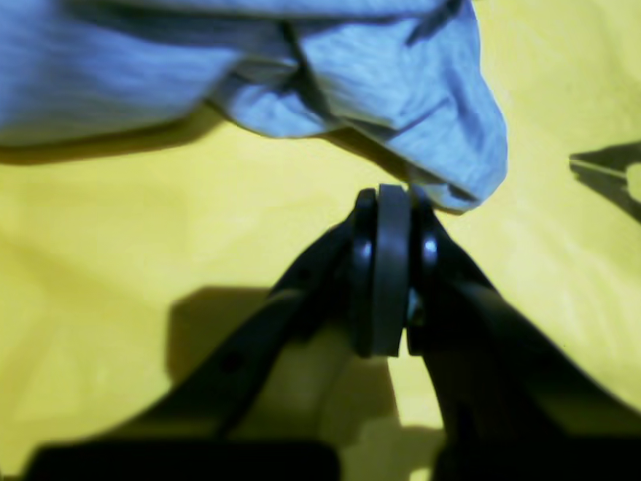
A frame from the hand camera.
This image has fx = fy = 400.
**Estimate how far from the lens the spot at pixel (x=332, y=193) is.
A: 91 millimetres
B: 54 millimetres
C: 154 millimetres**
C: 154 millimetres

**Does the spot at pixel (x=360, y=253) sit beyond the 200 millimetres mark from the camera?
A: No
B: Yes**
A: No

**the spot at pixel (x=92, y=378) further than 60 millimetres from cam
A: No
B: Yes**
B: Yes

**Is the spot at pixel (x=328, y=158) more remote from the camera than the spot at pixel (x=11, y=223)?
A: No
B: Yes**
B: Yes

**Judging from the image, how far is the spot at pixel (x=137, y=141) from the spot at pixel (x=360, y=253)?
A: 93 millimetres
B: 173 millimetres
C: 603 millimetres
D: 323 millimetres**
A: 93 millimetres

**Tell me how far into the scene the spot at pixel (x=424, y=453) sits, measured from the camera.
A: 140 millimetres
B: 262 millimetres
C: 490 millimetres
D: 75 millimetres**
A: 140 millimetres

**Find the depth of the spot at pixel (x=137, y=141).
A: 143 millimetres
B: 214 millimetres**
A: 143 millimetres

